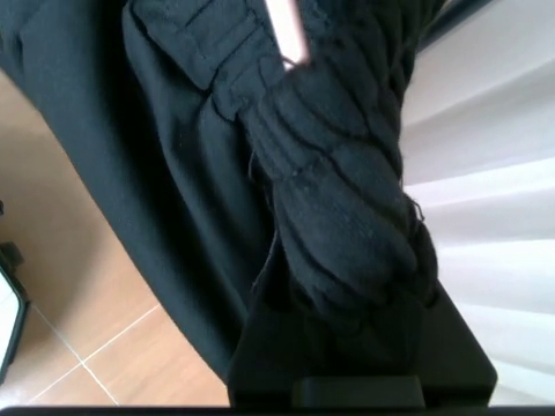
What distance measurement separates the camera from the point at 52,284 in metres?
1.009

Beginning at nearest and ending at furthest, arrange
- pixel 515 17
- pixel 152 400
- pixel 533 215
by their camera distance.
pixel 515 17, pixel 533 215, pixel 152 400

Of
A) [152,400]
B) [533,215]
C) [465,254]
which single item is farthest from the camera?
[152,400]

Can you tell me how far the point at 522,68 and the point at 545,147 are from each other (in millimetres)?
132

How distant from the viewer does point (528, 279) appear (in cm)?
72.5

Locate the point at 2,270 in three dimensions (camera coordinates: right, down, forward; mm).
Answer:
(-534, 123, 765)

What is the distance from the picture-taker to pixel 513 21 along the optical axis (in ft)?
1.570

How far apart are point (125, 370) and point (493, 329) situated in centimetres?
99.3

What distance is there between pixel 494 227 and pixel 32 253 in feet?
3.647

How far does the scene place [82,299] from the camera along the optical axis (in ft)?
3.375

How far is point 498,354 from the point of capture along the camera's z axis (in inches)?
37.75

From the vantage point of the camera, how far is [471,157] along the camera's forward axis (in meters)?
0.671

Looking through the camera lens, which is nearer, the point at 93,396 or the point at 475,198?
the point at 475,198

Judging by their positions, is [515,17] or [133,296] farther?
[133,296]

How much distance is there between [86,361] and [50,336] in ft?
0.356

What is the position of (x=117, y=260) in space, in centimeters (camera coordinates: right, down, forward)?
(-44.4, 14.8, 107.6)

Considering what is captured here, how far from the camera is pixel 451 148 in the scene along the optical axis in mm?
715

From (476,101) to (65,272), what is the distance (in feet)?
3.480

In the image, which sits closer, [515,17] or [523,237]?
[515,17]

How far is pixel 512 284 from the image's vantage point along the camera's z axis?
77.6cm

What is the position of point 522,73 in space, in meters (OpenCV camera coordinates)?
(0.392, -0.216, 0.562)

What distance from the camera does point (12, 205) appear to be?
100.6 centimetres

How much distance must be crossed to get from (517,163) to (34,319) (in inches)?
44.96
